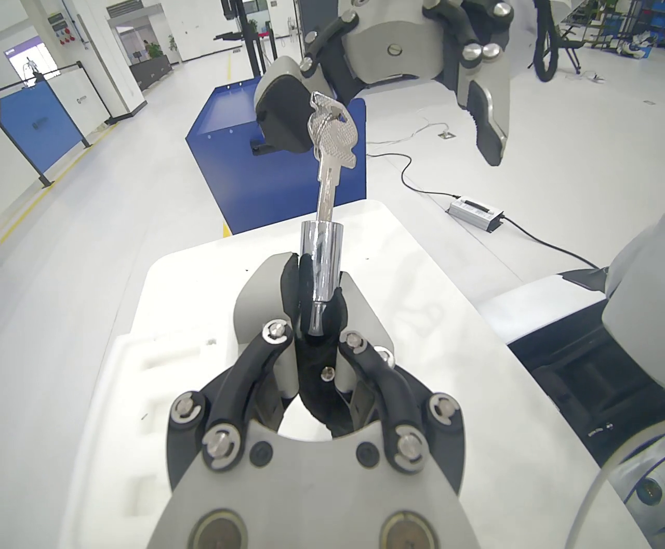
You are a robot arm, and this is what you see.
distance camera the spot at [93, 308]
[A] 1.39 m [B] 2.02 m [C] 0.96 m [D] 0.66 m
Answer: [A]
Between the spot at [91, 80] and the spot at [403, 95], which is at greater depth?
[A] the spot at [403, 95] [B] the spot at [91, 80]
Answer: [B]
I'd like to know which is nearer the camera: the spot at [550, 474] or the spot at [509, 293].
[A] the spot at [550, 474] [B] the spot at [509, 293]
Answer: [A]
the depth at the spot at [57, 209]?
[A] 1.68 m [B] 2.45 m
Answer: [B]
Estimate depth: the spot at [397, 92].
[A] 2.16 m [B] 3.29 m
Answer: [B]
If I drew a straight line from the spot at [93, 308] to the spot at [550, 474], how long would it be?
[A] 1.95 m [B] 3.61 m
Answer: [A]
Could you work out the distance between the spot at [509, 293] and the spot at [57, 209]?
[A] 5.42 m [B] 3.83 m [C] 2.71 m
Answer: [B]
